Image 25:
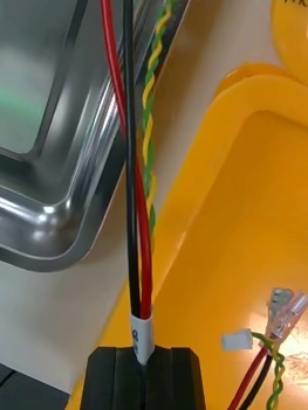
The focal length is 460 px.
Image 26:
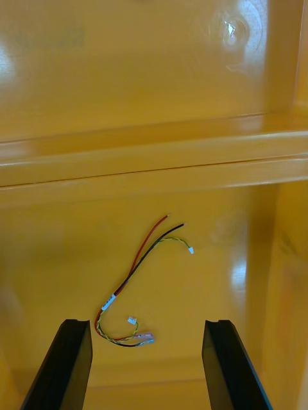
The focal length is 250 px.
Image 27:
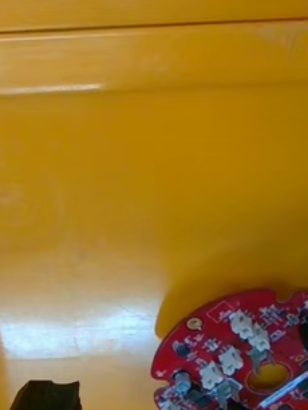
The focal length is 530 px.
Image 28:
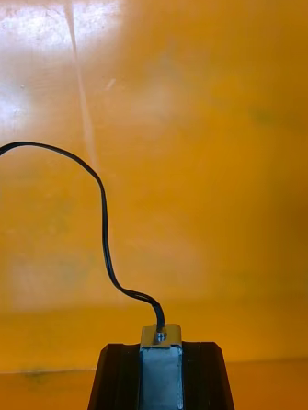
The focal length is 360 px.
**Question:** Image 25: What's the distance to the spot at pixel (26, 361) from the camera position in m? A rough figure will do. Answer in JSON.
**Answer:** {"result_m": 0.36}

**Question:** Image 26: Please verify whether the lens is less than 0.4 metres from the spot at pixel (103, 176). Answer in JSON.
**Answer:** {"result": true}

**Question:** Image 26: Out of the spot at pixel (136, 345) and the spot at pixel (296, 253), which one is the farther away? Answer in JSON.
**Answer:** {"result": "spot at pixel (136, 345)"}

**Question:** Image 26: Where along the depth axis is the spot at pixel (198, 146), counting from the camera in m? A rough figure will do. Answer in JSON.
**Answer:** {"result_m": 0.14}

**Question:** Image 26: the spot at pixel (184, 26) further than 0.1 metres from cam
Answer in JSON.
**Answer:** {"result": true}

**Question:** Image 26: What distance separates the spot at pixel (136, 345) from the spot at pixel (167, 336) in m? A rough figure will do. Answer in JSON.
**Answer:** {"result_m": 0.04}

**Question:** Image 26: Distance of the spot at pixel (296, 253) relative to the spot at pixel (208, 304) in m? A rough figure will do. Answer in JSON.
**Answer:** {"result_m": 0.11}

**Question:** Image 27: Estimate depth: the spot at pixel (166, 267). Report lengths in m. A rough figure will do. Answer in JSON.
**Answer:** {"result_m": 0.23}

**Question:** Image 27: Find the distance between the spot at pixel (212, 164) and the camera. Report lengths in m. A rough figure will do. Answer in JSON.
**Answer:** {"result_m": 0.20}

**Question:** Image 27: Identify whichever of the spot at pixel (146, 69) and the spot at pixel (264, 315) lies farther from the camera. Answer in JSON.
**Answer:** {"result": "spot at pixel (264, 315)"}

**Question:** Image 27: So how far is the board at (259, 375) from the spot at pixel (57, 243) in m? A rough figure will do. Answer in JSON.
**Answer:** {"result_m": 0.11}

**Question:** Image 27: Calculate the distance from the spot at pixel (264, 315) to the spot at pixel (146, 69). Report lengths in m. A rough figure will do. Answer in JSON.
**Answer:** {"result_m": 0.13}

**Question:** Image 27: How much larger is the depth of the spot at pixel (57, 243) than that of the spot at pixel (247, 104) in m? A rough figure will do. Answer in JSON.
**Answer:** {"result_m": 0.03}

